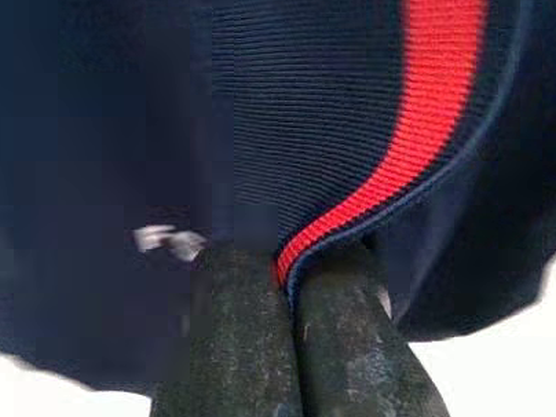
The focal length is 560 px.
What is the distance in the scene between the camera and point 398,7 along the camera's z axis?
69 millimetres

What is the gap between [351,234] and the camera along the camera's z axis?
0.076 meters

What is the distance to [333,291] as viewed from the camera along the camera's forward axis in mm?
70

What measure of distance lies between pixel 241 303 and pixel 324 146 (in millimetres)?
27

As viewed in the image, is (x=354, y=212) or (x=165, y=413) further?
(x=354, y=212)

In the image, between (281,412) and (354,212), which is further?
(354,212)

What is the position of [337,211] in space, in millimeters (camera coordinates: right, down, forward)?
(8, 0, 78)

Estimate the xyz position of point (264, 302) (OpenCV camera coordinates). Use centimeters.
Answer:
(-0.2, 1.1, 6.7)

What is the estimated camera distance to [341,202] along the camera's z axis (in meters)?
0.078

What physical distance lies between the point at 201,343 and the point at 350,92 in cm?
3.8

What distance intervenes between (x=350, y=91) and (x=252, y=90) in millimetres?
17

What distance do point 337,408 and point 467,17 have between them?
46mm

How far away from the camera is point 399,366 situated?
0.061 metres

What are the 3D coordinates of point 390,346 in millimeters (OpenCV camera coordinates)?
(12, 15, 63)

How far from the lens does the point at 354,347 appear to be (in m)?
0.062

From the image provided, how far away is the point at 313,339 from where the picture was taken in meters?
0.065

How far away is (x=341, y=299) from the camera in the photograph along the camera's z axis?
68 mm

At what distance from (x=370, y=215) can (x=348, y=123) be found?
13 mm

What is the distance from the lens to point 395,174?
7.4 cm

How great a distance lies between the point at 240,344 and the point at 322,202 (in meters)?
0.027
